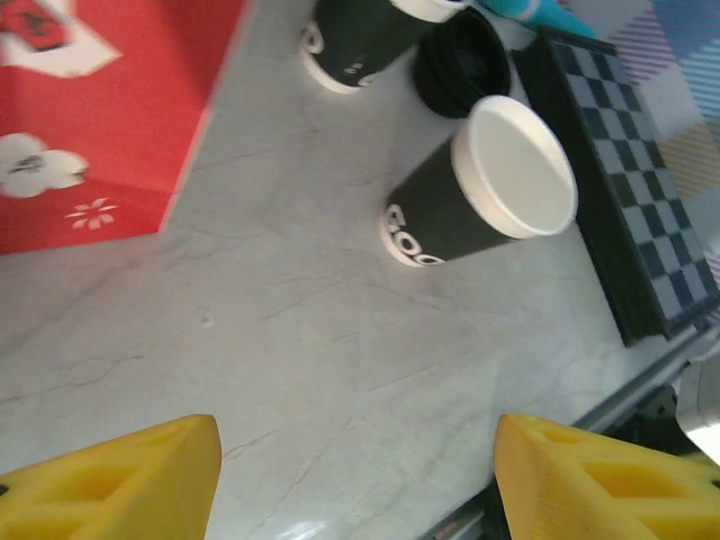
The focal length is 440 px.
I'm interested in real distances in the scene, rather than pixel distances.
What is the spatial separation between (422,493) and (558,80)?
43.4 cm

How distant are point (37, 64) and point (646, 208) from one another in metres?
0.549

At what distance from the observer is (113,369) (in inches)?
8.34

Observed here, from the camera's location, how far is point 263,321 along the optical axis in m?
0.259

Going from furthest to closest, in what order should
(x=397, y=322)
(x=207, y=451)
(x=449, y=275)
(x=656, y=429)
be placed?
(x=656, y=429), (x=449, y=275), (x=397, y=322), (x=207, y=451)

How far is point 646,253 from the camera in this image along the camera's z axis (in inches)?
17.86

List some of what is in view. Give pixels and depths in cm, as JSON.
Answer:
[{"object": "red paper bag", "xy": [101, 113], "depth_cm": 14.7}]

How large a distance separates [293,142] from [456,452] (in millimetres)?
244

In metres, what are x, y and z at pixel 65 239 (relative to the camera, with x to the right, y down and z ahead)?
(-0.139, -0.016, 0.212)

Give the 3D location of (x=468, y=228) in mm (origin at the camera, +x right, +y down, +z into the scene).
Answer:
(67, -25, 259)

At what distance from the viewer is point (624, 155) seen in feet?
1.624

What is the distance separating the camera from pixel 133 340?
0.722ft

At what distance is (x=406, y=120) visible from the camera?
14.86 inches

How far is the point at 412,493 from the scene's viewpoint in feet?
0.912

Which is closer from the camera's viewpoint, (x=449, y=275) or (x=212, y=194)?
(x=212, y=194)

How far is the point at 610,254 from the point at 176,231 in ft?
1.385

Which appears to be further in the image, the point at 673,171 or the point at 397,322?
the point at 673,171

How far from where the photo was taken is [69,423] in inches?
7.75
